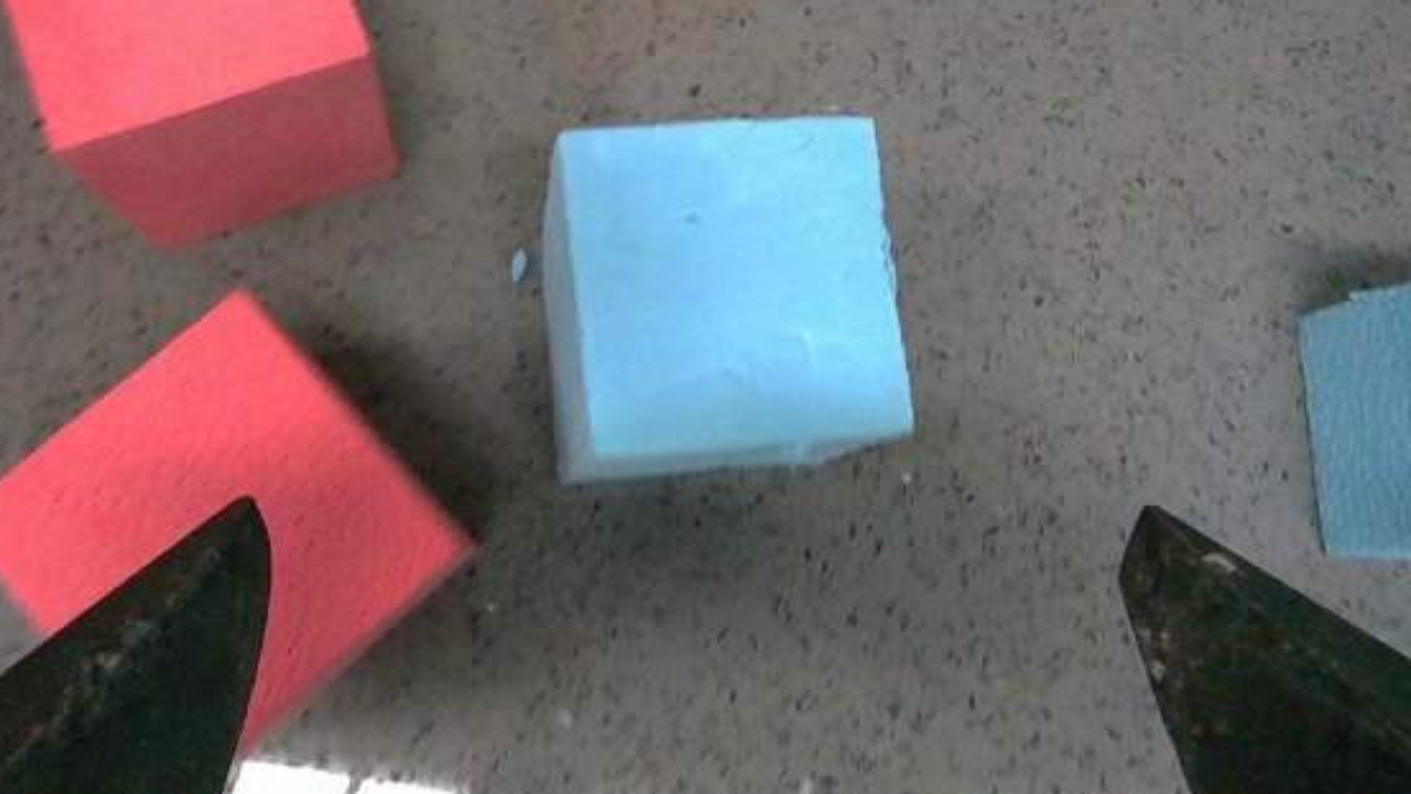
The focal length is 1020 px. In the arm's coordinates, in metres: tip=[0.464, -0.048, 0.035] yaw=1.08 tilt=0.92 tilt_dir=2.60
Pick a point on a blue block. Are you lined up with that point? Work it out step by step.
Blue block: pixel (1351, 343)
Going straight down, the gripper lands at: (583, 680)
Gap right in the image ≈ 0.178 m
Gap up in the image ≈ 0.077 m
Image right, in the arm's axes = (cos(yaw), sin(yaw)) = (cos(1.08), sin(1.08)) = (0.471, 0.882)
Image up, in the arm's axes = (-sin(yaw), cos(yaw)) = (-0.882, 0.471)
Move = gap right * image right + gap up * image up = 0.178 * (0.471, 0.882) + 0.077 * (-0.882, 0.471) = (0.016, 0.193) m
Goal = tip + move = (0.464, -0.048) + (0.016, 0.193) = (0.480, 0.145) m
Distance to move = sqrt(0.016^2 + 0.193^2) = 0.194 m
Lined up (within 0.02 m)? 0.194 >= 0.02, so no
